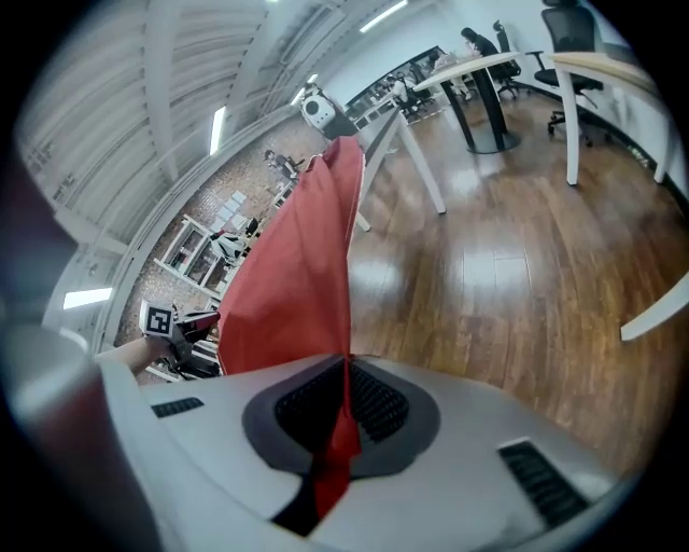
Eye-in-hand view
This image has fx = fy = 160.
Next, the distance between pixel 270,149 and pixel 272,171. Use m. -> 0.78 meters.
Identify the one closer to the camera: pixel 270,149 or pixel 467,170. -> Pixel 467,170.
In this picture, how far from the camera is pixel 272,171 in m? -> 3.89 meters.
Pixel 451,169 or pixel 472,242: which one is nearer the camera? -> Pixel 472,242.
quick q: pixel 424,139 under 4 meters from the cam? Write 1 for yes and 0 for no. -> 1
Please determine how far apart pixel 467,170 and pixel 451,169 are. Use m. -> 0.17 meters.
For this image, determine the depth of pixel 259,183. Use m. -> 3.68 meters.
